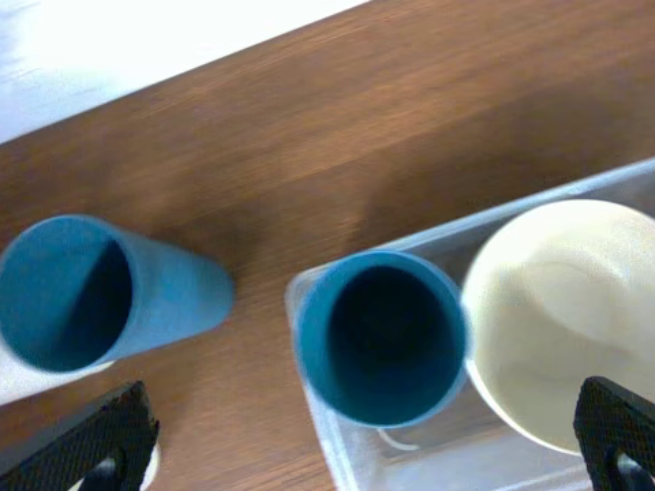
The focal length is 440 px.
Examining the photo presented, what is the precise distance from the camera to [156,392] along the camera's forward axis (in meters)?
0.425

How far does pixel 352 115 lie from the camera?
1.388ft

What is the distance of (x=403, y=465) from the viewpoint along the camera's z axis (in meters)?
0.376

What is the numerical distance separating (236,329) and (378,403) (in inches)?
7.99

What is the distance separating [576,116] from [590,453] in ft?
1.245

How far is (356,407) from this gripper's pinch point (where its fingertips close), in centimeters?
15.1

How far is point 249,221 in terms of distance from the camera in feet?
1.406

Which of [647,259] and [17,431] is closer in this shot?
[647,259]

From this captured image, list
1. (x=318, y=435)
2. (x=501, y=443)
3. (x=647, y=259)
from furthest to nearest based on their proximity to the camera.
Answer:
1. (x=318, y=435)
2. (x=501, y=443)
3. (x=647, y=259)

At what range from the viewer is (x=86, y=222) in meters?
0.276

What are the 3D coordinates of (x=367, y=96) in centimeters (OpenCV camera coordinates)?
(3.9, -14.3, 42.3)

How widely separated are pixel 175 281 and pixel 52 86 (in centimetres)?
26.5

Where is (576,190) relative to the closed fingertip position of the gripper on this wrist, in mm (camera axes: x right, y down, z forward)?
(164, -72, 197)

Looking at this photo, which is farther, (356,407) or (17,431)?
(17,431)

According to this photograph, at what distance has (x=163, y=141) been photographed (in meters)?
0.456

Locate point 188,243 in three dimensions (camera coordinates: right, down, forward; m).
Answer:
(-0.130, -0.002, 0.436)

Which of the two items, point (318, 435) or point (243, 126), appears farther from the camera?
point (243, 126)

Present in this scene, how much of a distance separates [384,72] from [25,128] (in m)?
0.369

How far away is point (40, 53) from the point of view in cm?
39.5

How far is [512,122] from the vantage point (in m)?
0.393

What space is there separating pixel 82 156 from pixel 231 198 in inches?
6.54

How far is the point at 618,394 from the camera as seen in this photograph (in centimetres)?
7.7

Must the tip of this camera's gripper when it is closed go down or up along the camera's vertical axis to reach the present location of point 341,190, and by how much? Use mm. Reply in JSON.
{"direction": "up", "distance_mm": 86}

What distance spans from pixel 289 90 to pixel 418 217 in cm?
17.8

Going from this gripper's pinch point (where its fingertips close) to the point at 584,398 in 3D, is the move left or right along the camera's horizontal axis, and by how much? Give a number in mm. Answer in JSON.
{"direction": "right", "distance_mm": 47}

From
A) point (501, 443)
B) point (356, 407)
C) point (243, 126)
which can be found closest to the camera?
point (356, 407)

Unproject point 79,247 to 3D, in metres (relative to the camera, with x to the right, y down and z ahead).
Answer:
(-0.164, 0.001, 0.311)
